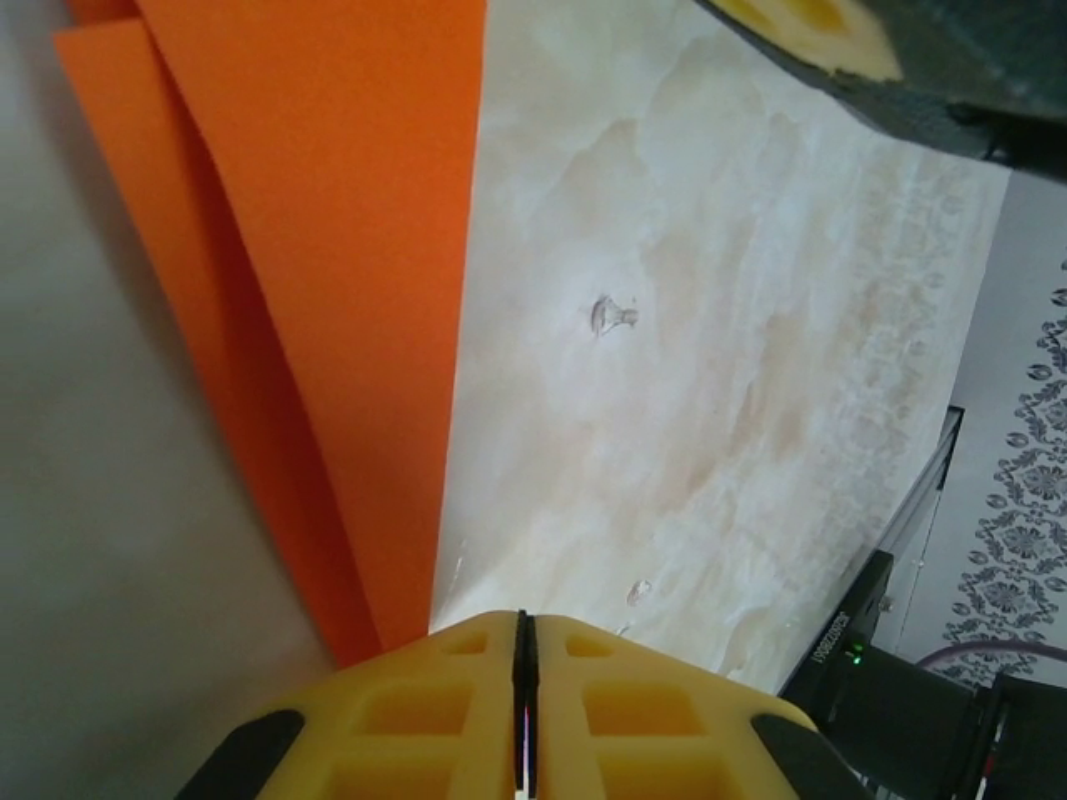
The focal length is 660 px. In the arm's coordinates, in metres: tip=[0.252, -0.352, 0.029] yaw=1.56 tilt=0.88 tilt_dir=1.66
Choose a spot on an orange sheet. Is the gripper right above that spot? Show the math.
Orange sheet: at (154, 149)
Where the gripper would land: (458, 603)
Offset right in the image ≈ -0.034 m
Offset up in the image ≈ 0.066 m
Image right, in the arm's axes = (cos(yaw), sin(yaw)) = (cos(1.56), sin(1.56)) = (0.011, 1.000)
Image up, in the arm's axes = (-sin(yaw), cos(yaw)) = (-1.000, 0.011)
Move = offset right × image right + offset up × image up = -0.034 × (0.011, 1.000) + 0.066 × (-1.000, 0.011) = (-0.066, -0.033) m
Target = tip + move = (0.252, -0.352) + (-0.066, -0.033) = (0.186, -0.385) m
Distance to move = √((-0.066)² + (-0.033)²) = 0.074 m
Lined up (within 0.02 m)? 0.074 ≥ 0.02, so no
